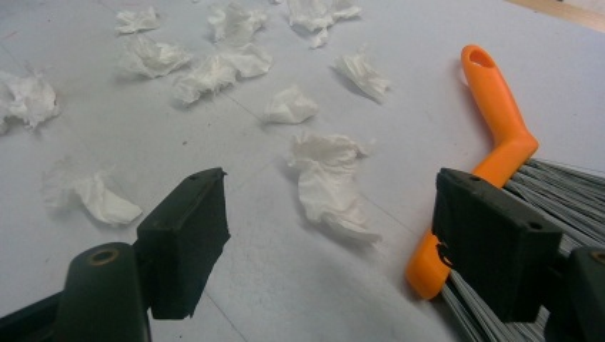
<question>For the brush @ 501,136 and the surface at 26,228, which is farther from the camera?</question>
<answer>the brush @ 501,136</answer>
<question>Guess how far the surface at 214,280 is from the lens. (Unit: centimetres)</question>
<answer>roughly 14.3 centimetres</answer>
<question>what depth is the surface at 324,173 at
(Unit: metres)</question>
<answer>roughly 0.172 metres</answer>
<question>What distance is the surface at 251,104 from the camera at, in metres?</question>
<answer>roughly 0.216 metres</answer>
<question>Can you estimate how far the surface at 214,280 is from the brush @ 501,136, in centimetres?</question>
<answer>roughly 18.3 centimetres</answer>
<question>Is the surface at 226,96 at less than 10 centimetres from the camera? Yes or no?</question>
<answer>no</answer>
